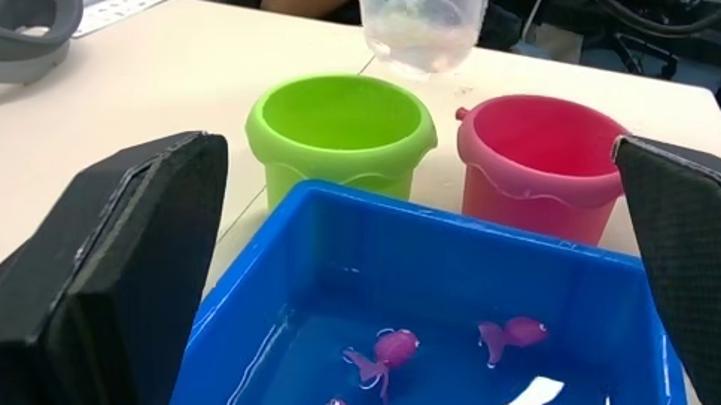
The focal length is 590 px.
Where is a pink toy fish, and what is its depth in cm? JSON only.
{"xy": [395, 347], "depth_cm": 29.6}
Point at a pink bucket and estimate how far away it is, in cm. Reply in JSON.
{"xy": [534, 151], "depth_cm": 41.5}
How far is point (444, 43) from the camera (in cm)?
45.0
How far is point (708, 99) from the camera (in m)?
0.652
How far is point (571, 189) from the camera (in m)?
0.324
